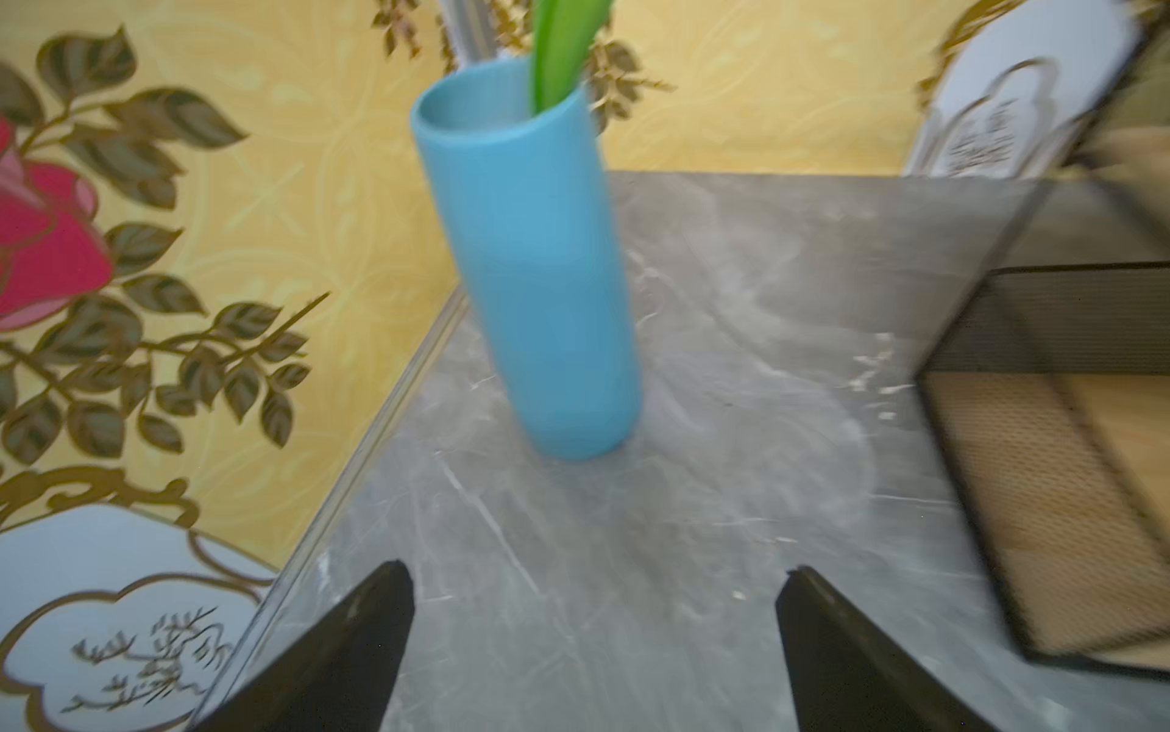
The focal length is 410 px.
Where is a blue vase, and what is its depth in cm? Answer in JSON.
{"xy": [514, 166], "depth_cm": 16.1}
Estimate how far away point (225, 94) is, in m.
0.269
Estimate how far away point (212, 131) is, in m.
0.264
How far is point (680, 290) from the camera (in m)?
0.380
